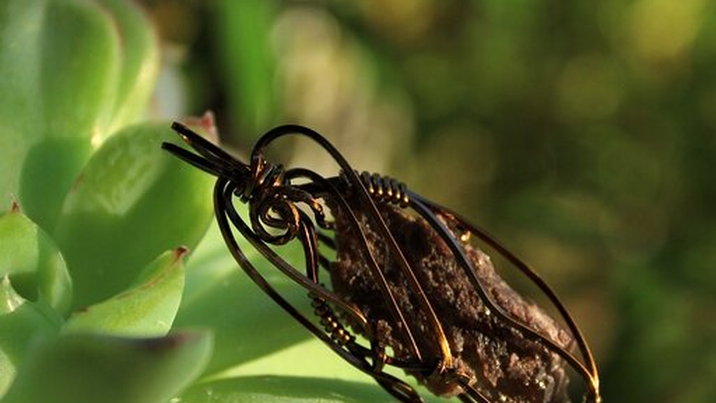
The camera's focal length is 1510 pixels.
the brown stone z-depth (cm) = 13.9
